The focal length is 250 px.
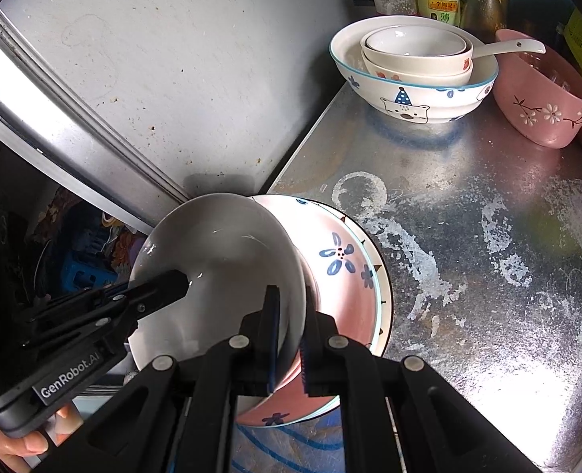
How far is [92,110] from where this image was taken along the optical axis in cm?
13.3

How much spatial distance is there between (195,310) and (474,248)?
0.233m

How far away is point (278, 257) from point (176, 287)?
0.219ft

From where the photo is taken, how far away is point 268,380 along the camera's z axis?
0.066 m

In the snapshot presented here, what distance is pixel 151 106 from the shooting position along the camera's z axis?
0.577 feet

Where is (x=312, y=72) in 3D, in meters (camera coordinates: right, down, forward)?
(0.035, -0.254, 0.321)

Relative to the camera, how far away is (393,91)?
17.5cm

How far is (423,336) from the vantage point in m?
0.170

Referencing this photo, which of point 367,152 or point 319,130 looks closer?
point 367,152

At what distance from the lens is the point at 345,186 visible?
9.74 inches

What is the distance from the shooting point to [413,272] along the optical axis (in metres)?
0.193

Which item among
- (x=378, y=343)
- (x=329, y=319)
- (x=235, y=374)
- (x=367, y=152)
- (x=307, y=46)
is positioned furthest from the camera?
(x=307, y=46)

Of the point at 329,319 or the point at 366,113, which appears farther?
the point at 366,113

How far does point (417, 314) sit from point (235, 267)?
0.497ft

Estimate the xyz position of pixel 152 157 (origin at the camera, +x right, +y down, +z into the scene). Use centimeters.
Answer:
(-13.4, -7.7, 20.2)

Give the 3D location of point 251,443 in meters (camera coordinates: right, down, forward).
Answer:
(-0.038, 0.208, 0.179)

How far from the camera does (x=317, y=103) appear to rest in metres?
0.363

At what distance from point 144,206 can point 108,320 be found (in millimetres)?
168

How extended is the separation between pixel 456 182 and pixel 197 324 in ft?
0.858

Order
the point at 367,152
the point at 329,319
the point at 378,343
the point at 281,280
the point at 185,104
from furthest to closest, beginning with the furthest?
the point at 367,152 → the point at 185,104 → the point at 378,343 → the point at 281,280 → the point at 329,319

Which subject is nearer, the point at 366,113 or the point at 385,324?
the point at 385,324

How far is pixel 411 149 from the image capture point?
0.237 meters

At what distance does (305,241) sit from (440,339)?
0.144 meters
